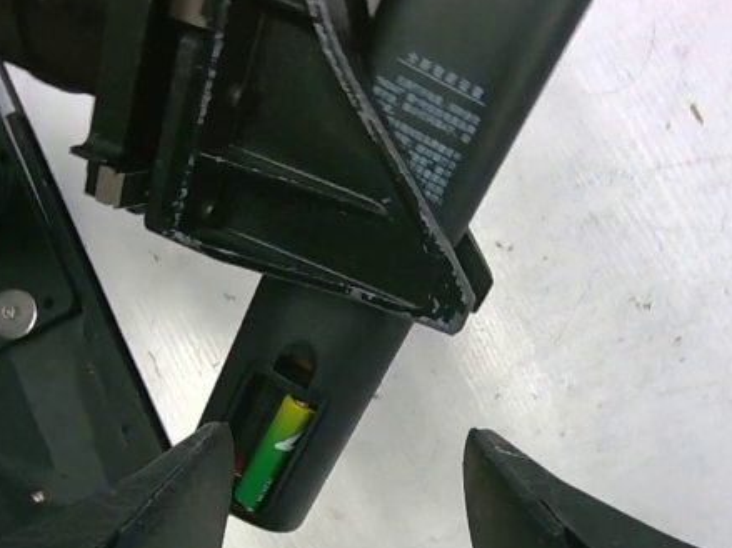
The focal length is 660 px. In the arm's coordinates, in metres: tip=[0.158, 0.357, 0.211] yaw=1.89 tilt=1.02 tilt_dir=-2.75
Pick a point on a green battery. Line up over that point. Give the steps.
Green battery: at (292, 417)
Spot straight below the gripper: (394, 448)
Offset right in the image: about -0.021 m
Offset up in the image: about 0.008 m
Image right, in the arm's axes = (cos(yaw), sin(yaw)) = (cos(1.89), sin(1.89)) = (-0.314, 0.949)
Image up, in the arm's axes = (-sin(yaw), cos(yaw)) = (-0.949, -0.314)
Move = offset right * image right + offset up * image up = -0.021 * (-0.314, 0.949) + 0.008 * (-0.949, -0.314) = (-0.001, -0.022) m
New position = tip + move = (0.158, 0.357) + (-0.001, -0.022) = (0.157, 0.335) m
Length of the move = sqrt((-0.001)^2 + (-0.022)^2) = 0.022 m
Lined up already (within 0.02 m)? 0.022 >= 0.02, so no
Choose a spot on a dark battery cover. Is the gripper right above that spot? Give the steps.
Dark battery cover: at (471, 34)
Spot straight below the gripper: (394, 448)
Offset right in the image: about 0.029 m
Offset up in the image: about 0.091 m
Image right, in the arm's axes = (cos(yaw), sin(yaw)) = (cos(1.89), sin(1.89)) = (-0.314, 0.949)
Image up, in the arm's axes = (-sin(yaw), cos(yaw)) = (-0.949, -0.314)
Move = offset right * image right + offset up * image up = 0.029 * (-0.314, 0.949) + 0.091 * (-0.949, -0.314) = (-0.095, -0.001) m
New position = tip + move = (0.158, 0.357) + (-0.095, -0.001) = (0.063, 0.356) m
Length of the move = sqrt((-0.095)^2 + (-0.001)^2) = 0.095 m
Lined up (within 0.02 m)? 0.095 >= 0.02, so no
